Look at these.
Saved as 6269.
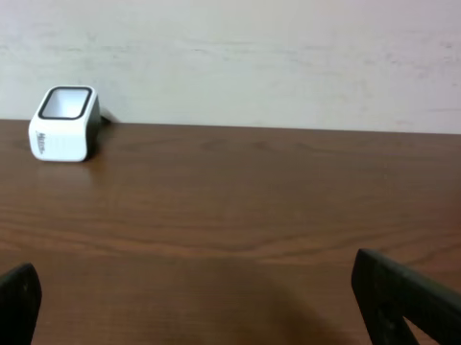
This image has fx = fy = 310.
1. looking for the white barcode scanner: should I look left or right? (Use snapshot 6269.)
Left
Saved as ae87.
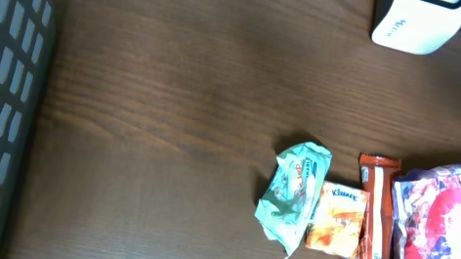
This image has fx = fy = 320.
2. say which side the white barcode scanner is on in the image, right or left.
Right
